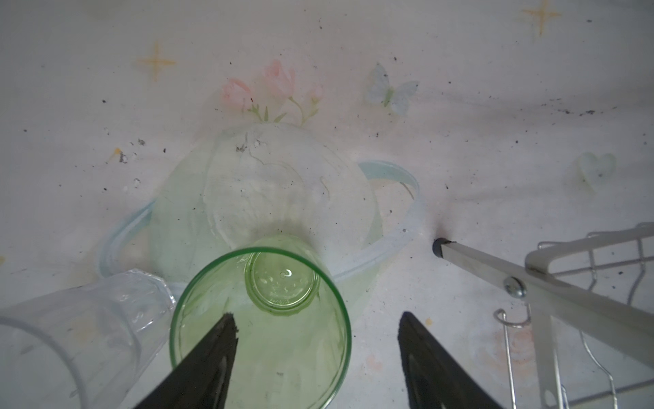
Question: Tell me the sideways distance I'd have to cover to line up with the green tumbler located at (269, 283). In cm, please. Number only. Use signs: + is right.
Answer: -4.0

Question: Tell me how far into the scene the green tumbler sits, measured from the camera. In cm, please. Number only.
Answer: 19.6

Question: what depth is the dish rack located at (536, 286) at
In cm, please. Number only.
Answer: 10.7

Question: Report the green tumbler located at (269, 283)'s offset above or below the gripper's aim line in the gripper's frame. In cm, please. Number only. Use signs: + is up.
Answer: -6.2

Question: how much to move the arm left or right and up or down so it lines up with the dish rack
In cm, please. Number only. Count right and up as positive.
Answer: 10.3, 0.5

